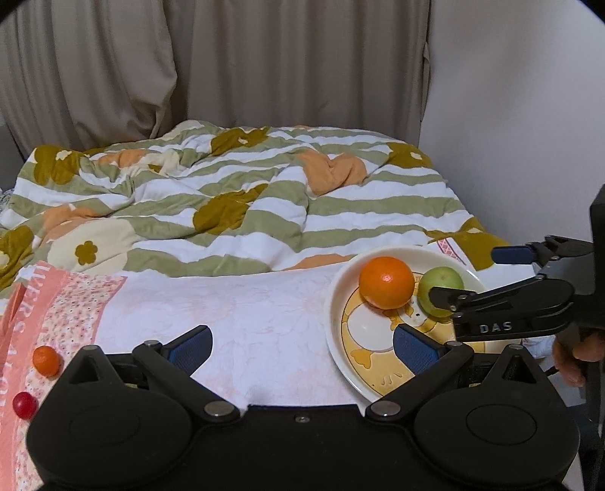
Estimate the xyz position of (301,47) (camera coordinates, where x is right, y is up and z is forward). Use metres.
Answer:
(-0.005, 0.917, 0.937)

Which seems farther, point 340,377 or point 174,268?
point 174,268

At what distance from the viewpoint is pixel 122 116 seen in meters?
0.945

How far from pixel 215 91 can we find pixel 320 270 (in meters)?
1.131

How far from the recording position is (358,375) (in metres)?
0.228

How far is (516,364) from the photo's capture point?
7.6 centimetres

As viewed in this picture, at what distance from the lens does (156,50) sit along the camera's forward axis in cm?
76.4

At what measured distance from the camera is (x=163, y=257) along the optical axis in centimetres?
58.7

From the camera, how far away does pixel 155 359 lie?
84mm

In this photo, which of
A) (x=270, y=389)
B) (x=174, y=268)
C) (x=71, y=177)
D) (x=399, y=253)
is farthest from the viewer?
(x=71, y=177)

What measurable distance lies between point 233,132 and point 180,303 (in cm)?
92.8

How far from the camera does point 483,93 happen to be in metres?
0.685

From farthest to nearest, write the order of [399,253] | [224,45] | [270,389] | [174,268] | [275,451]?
[224,45]
[174,268]
[399,253]
[270,389]
[275,451]

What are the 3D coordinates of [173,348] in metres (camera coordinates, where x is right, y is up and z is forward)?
(-0.053, -0.035, 0.104)

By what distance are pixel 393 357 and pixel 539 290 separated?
5.94 inches

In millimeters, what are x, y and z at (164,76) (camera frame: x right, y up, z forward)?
(-554, 753, 847)

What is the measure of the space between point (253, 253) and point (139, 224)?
330 millimetres

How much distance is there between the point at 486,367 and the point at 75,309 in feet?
1.327

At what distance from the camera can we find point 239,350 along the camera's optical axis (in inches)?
10.12

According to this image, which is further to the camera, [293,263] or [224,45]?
[224,45]

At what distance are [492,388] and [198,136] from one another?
1.159 m

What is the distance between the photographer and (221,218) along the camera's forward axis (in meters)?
0.658

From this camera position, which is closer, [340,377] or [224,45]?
[340,377]
